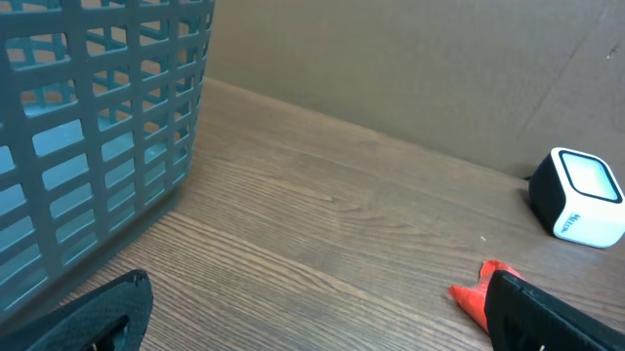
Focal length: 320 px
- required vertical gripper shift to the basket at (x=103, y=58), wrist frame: 2.1 in up.
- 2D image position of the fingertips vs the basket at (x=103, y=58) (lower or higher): Lower.
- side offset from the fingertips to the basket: 4.5 in to the left.
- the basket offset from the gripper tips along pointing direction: 4.4 in.
